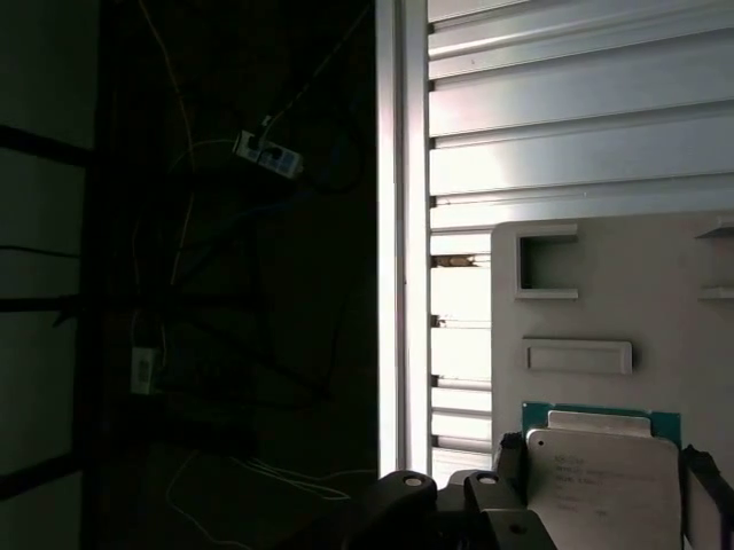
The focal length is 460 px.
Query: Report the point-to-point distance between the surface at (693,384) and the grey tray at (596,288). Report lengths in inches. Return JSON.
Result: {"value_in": 2.6}
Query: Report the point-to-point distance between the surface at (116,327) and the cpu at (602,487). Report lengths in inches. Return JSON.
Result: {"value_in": 64.2}
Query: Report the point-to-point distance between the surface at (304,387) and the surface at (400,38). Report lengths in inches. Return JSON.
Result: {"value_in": 41.1}
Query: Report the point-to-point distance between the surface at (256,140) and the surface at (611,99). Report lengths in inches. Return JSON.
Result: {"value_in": 46.4}
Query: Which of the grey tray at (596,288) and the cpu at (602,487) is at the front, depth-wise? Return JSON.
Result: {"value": "cpu"}
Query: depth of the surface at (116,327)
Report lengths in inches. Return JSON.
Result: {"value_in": 58.7}
